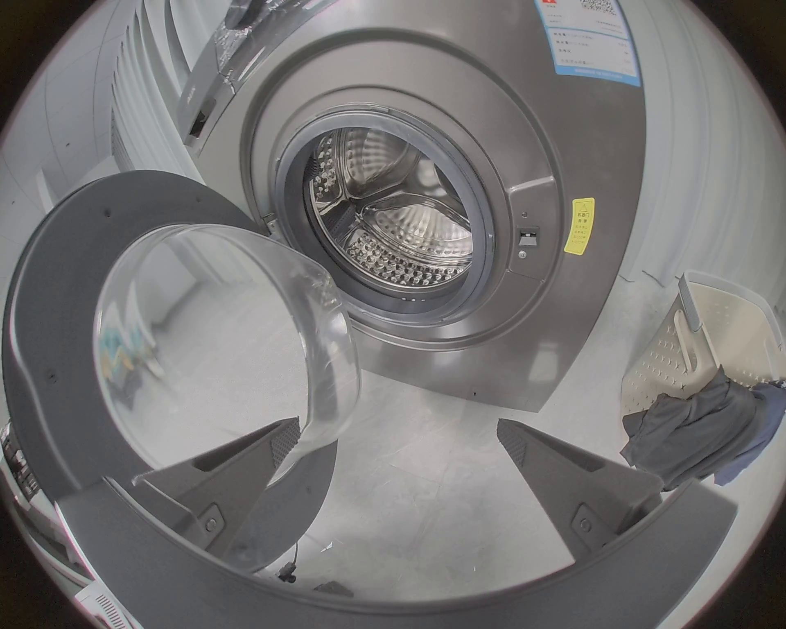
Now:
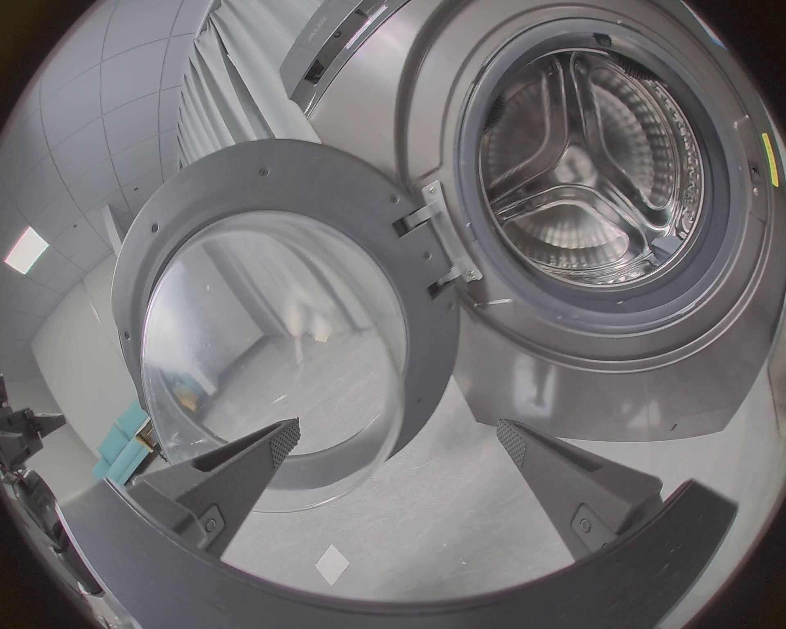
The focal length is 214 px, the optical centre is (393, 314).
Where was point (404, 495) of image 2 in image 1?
[299, 414]
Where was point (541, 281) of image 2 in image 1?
[354, 279]
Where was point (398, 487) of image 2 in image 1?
[296, 408]
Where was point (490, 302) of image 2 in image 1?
[320, 290]
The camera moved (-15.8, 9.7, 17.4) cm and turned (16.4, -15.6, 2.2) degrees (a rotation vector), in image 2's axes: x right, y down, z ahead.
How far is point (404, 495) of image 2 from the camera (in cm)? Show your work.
Same point in image 1: (299, 414)
Lens distortion: too large to triangulate
Estimated depth ≈ 42.1 cm
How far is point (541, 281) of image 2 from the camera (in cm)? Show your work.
Same point in image 1: (354, 279)
Lens distortion: too large to triangulate
Estimated depth ≈ 24.7 cm
